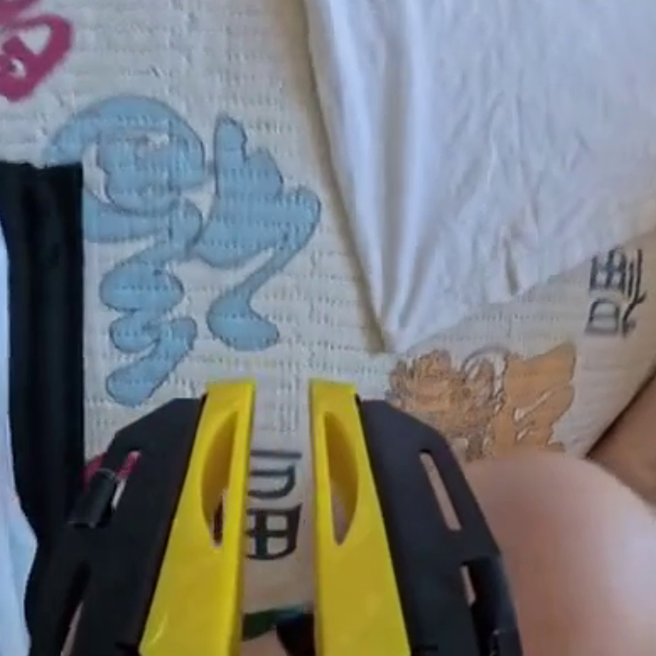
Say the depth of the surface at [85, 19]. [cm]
The distance from the camera to the surface at [85, 19] is 26.1 cm.
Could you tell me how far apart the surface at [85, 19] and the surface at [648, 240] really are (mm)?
As the crow flies, the surface at [85, 19] to the surface at [648, 240] is 510 mm.
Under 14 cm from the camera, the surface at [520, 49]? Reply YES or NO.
NO
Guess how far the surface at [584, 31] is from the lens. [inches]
The surface at [584, 31] appears at a camera distance of 13.4 in.
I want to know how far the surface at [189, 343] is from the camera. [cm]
From the lens, the surface at [189, 343] is about 32.1 cm away.
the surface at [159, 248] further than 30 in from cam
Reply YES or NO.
NO
